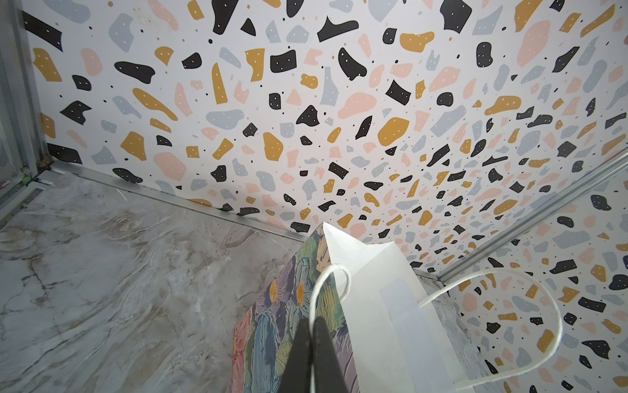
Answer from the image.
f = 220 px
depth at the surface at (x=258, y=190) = 51.5 cm.
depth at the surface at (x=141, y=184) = 46.2 cm.
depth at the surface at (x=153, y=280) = 34.9 cm.
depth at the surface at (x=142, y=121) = 38.1 cm.
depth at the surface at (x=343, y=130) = 44.6 cm.
